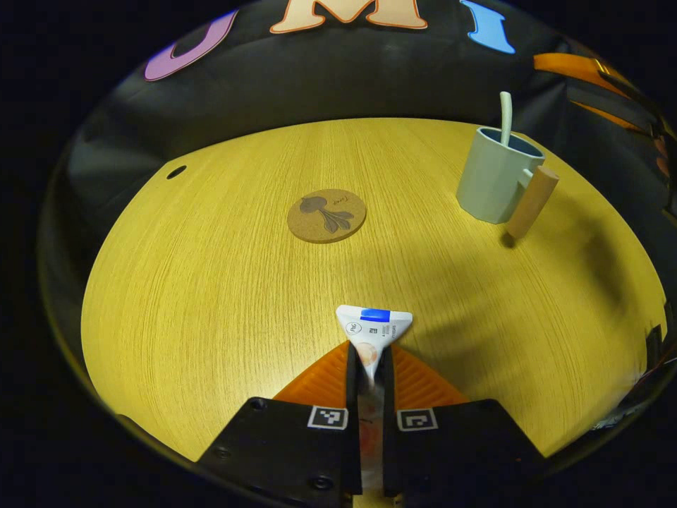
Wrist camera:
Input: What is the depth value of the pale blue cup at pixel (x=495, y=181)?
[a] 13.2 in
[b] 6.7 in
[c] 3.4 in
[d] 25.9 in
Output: b
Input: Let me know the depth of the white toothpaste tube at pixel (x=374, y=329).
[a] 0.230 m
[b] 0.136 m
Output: b
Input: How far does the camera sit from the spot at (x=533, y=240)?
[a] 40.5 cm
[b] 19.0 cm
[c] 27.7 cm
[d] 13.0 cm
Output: b
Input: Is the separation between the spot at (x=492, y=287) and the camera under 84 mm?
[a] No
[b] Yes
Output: a
